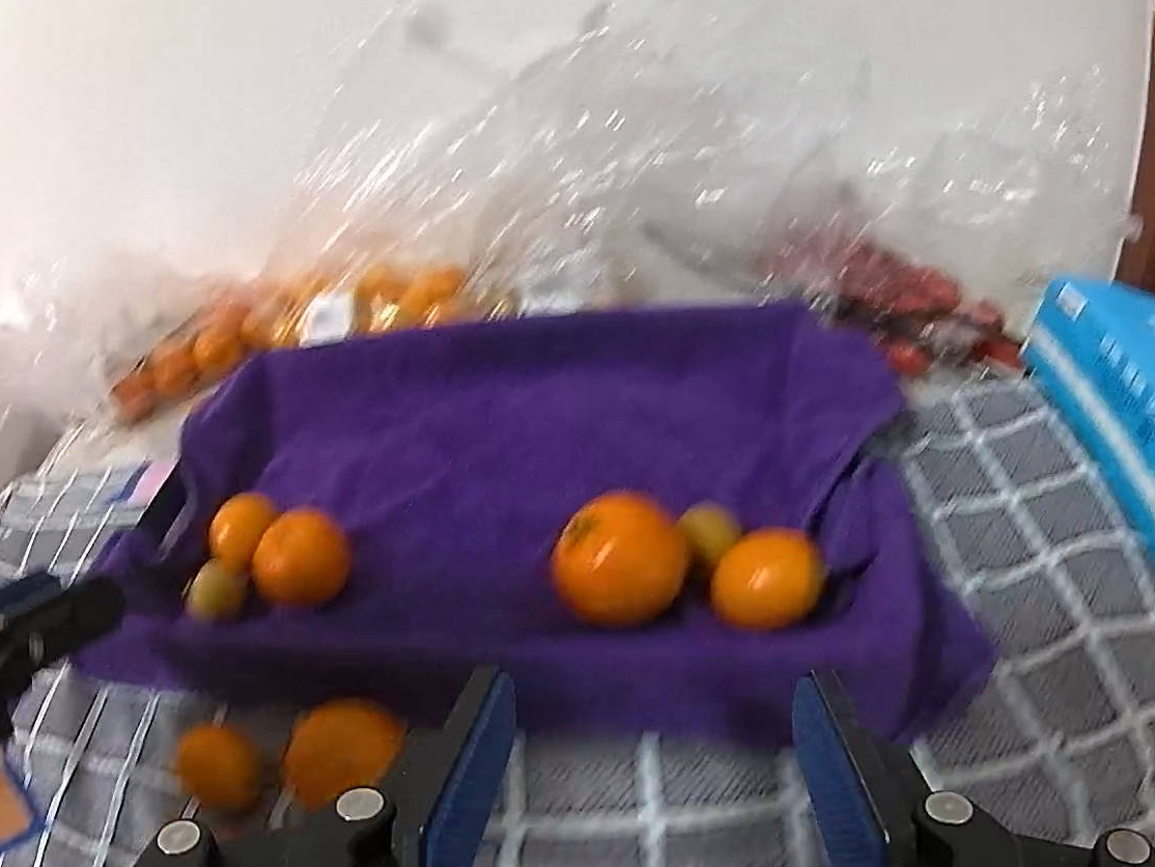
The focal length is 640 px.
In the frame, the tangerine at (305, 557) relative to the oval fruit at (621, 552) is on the left.
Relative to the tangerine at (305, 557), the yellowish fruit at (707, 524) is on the right in the image.
